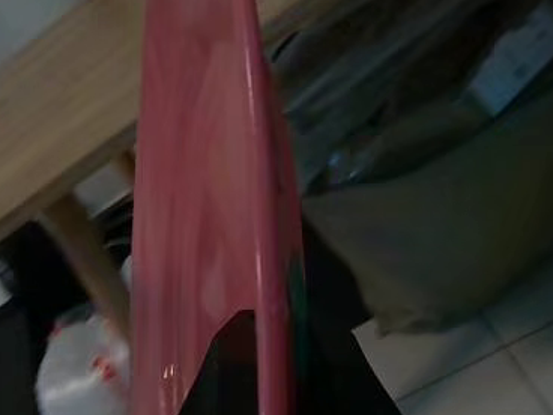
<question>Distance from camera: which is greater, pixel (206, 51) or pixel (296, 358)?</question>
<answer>pixel (206, 51)</answer>
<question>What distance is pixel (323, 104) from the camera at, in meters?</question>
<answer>approximately 0.777 meters</answer>
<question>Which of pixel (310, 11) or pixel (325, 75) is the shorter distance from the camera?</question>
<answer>pixel (310, 11)</answer>
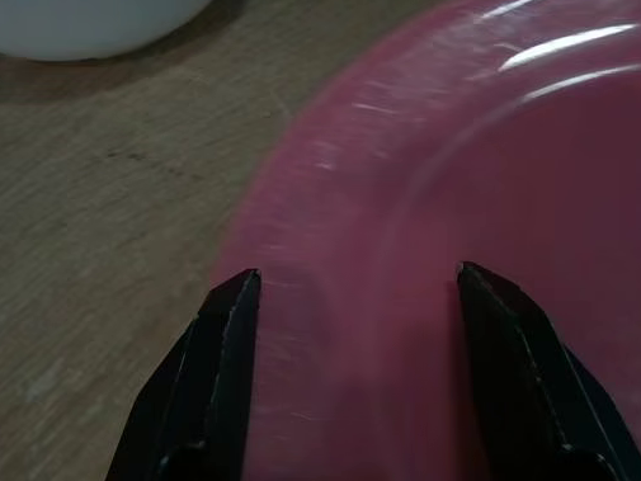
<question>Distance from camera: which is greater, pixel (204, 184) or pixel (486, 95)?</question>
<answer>pixel (204, 184)</answer>
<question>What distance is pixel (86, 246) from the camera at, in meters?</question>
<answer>approximately 0.151 meters</answer>
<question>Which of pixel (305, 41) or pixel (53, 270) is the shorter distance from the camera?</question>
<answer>pixel (53, 270)</answer>
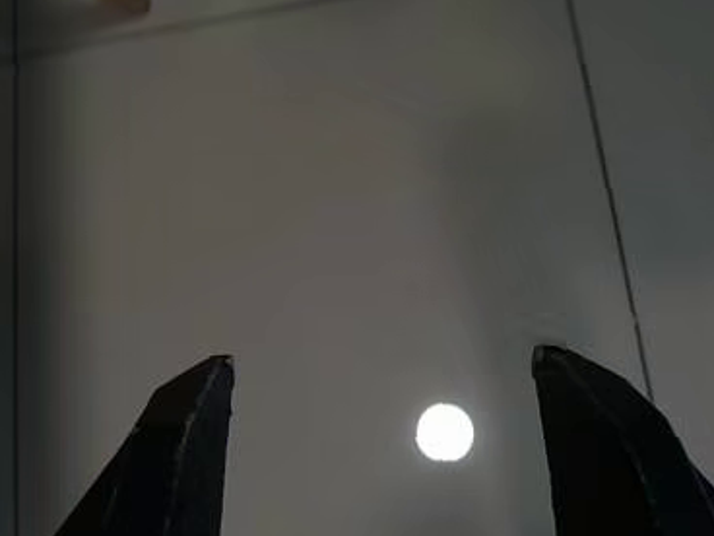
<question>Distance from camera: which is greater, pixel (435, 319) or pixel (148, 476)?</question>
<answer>pixel (435, 319)</answer>
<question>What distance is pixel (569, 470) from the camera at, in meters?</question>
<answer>approximately 0.095 meters</answer>
